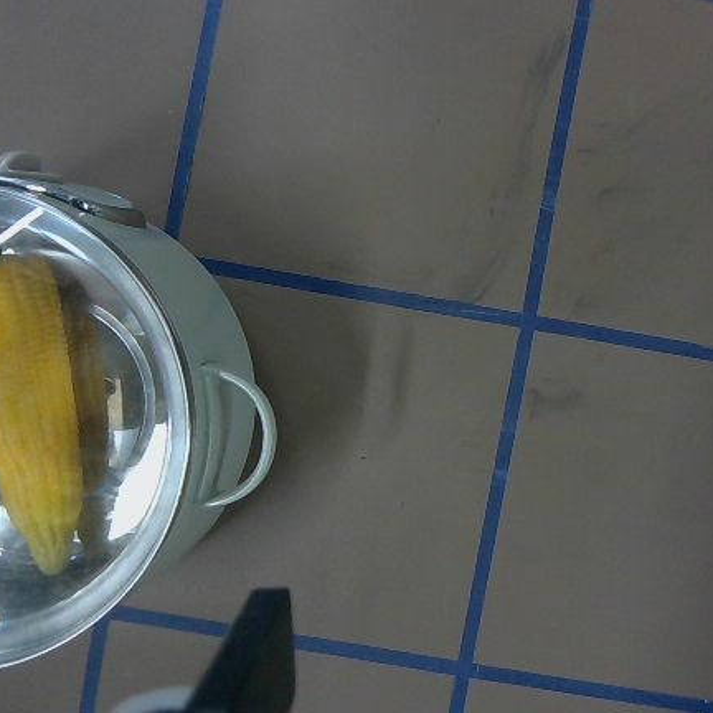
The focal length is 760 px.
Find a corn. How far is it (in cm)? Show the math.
Pixel: (22, 398)
Endpoints: (0, 260), (59, 571)
Apparent size = sqrt((59 - 0)^2 + (571 - 260)^2) = 317 px
Real size ≈ 17.6 cm
Distance = focal length * real size / apparent size = 760 * 17.6 / 317 = 42.2 cm
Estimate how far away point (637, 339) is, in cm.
51.4
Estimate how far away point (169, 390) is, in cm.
37.9
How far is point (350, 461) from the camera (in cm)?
51.0
